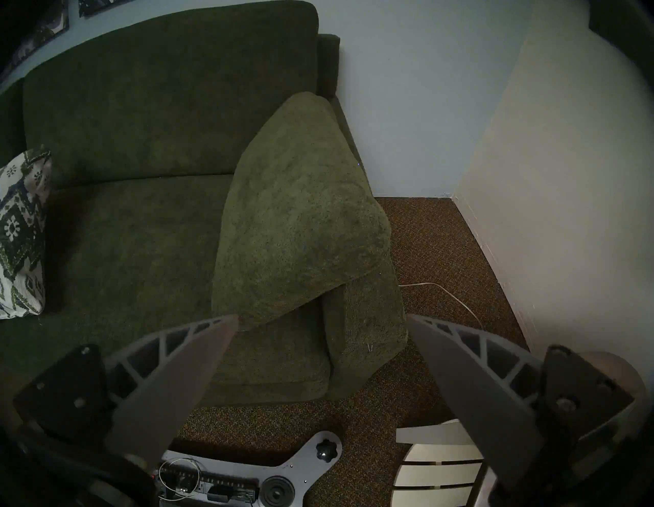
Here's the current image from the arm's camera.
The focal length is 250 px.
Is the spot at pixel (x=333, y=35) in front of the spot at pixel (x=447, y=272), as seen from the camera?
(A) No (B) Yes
(B)
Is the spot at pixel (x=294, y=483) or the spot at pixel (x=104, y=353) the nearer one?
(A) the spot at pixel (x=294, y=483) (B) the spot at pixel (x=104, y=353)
(B)
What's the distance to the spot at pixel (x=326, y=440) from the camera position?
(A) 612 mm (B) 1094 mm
(A)
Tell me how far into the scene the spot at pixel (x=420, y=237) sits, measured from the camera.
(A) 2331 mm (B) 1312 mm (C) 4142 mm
(B)
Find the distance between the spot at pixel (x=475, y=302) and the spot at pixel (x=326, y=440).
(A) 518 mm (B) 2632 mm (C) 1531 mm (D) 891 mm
(D)
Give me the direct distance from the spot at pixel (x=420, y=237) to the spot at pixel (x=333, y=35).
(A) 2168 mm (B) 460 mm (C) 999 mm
(C)
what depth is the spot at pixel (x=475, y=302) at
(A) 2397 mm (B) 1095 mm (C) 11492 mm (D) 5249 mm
(B)
